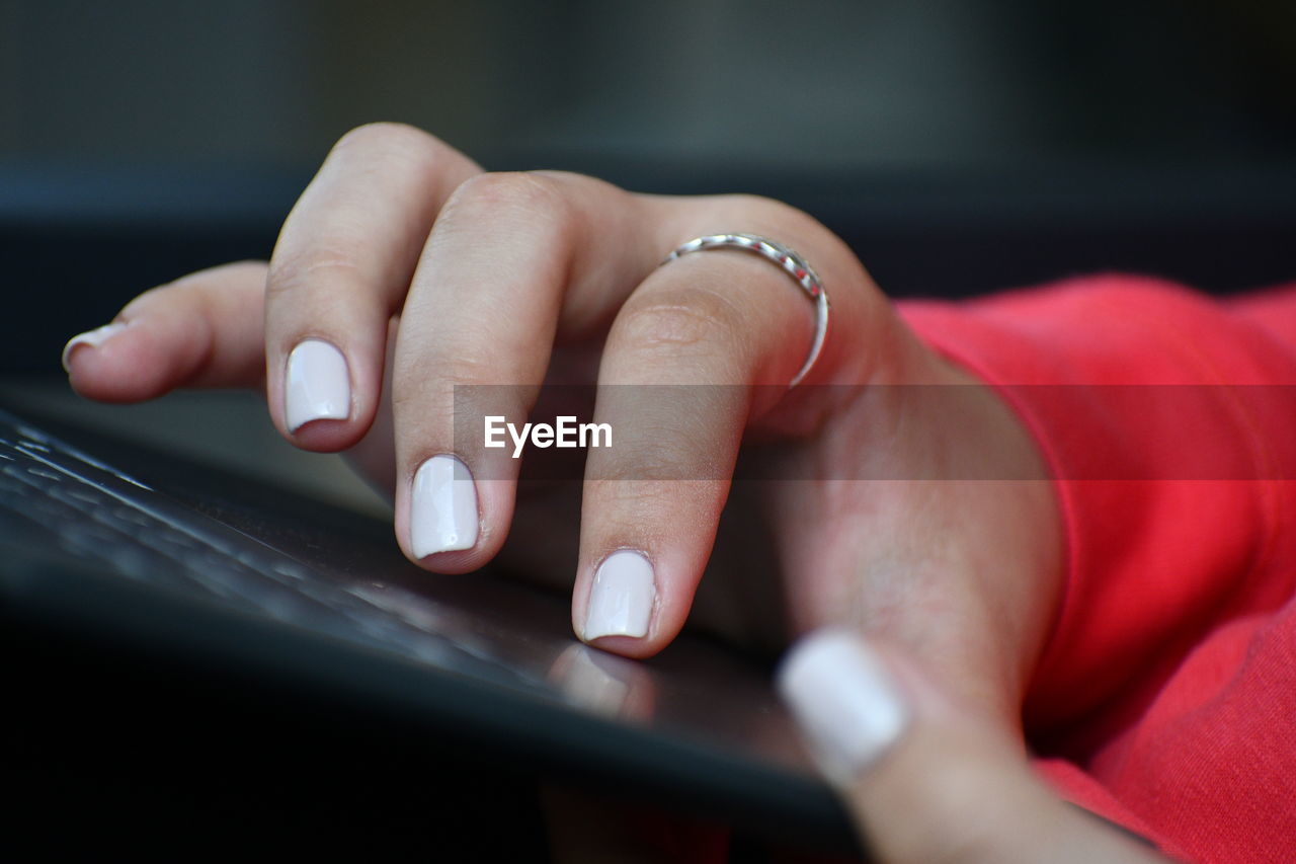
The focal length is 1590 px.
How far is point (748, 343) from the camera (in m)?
0.156
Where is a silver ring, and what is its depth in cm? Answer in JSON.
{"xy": [787, 266], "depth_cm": 16.9}
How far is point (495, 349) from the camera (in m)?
0.151
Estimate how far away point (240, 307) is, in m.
0.191
